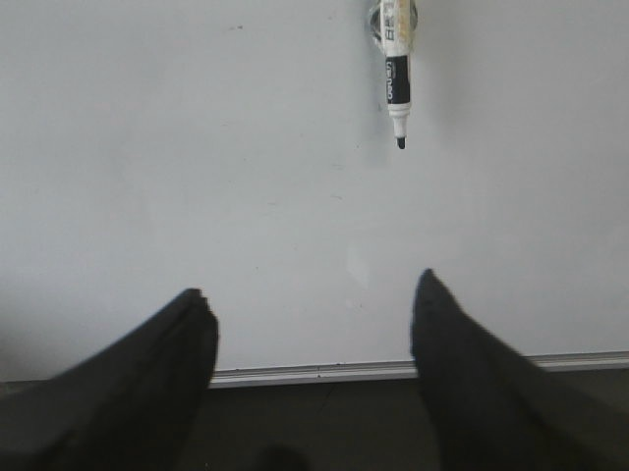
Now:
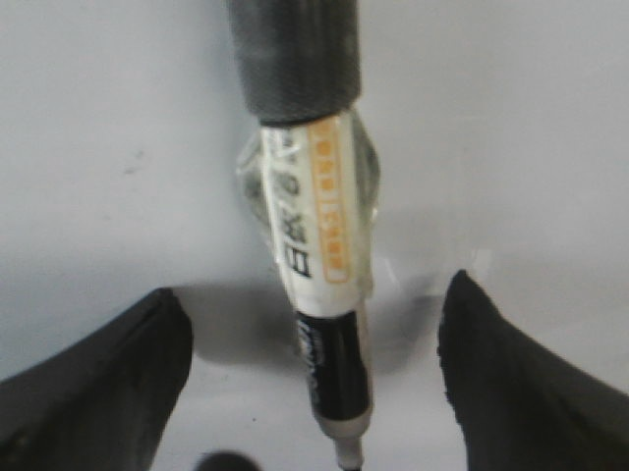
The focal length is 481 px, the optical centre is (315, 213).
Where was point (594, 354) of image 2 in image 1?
[513, 119]
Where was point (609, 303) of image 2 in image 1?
[517, 89]
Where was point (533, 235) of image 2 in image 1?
[478, 49]
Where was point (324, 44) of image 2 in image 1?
out of view
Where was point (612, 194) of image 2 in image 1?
[510, 31]
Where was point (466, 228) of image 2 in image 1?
[450, 44]
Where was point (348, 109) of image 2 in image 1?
out of view
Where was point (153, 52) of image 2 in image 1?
out of view
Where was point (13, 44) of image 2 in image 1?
out of view
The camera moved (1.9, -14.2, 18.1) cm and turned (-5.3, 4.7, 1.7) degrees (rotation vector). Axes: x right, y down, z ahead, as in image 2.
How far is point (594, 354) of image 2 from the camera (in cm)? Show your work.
In image 1: (513, 119)
Lens distortion: small
Corrected for the turn = (513, 119) rotated by (5.3, -4.7, -1.7) degrees = (469, 70)
Shift in y = 70 - 354 = -284 px
Pixels from centre = 70 - 213 = -143 px
Depth = (focal length * move down - pixels from centre * move ahead) / shift = (481 * (-14.2) - (-143) * 18.1) / (-284) = (-6830.2 - (-2588.3)) / (-284) = -4241.9 / (-284) = 14.9 cm
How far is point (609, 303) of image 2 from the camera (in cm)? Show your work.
In image 1: (517, 89)
Lens distortion: small
Corrected for the turn = (517, 89) rotated by (5.3, -4.7, -1.7) degrees = (473, 39)
Shift in y = 39 - 303 = -264 px
Pixels from centre = 39 - 213 = -174 px
Depth = (focal length * move down - pixels from centre * move ahead) / shift = (481 * (-14.2) - (-174) * 18.1) / (-264) = (-6830.2 - (-3149.4)) / (-264) = -3680.8 / (-264) = 13.9 cm
